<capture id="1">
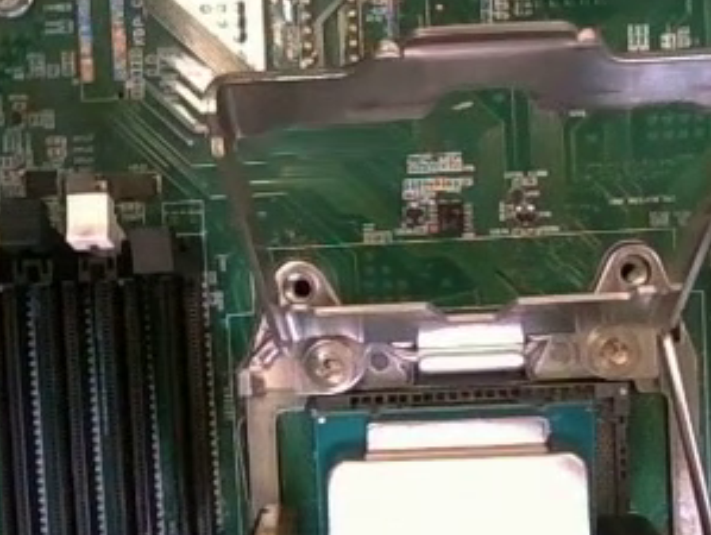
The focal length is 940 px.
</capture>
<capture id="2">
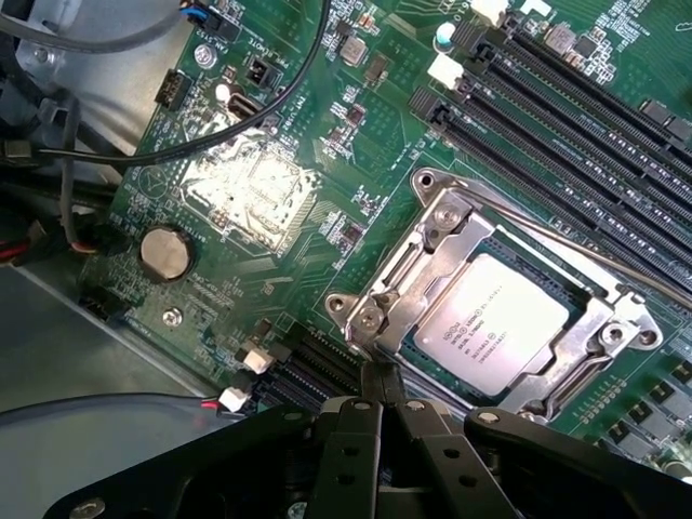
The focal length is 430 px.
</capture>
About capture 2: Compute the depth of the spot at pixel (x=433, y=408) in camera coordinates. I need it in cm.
Around 11.5 cm.
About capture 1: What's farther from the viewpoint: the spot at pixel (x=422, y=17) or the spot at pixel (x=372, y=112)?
My answer is the spot at pixel (x=422, y=17).
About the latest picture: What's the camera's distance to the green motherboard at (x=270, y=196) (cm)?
About 15.6 cm from the camera.
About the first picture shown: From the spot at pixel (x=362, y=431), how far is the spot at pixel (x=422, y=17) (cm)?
Looks like 6.9 cm.
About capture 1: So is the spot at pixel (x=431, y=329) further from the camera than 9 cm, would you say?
yes
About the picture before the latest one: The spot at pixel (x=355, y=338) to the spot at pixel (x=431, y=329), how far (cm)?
Around 1.3 cm.
